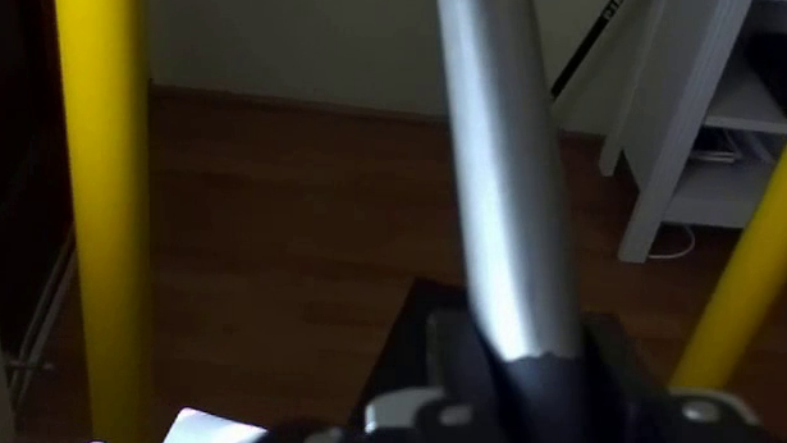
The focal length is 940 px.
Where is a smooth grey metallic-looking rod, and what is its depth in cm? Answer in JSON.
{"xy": [504, 141], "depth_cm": 15.9}
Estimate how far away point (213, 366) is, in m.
1.530
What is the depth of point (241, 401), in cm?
147.7
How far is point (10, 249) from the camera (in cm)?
137.9
